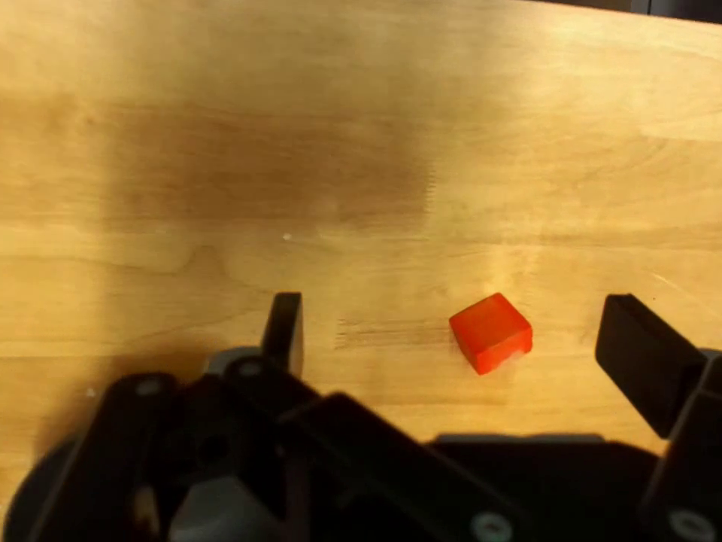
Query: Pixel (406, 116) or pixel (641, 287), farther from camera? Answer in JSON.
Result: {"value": "pixel (641, 287)"}
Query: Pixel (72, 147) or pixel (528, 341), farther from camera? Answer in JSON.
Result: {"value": "pixel (528, 341)"}
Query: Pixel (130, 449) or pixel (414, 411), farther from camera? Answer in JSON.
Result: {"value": "pixel (414, 411)"}
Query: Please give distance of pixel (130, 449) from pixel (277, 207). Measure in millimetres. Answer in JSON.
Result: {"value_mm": 256}
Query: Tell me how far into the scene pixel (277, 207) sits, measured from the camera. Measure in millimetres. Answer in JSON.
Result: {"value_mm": 334}
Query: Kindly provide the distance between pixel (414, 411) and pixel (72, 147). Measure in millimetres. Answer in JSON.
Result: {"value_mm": 270}
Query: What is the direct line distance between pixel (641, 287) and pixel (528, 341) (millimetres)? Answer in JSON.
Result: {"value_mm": 106}
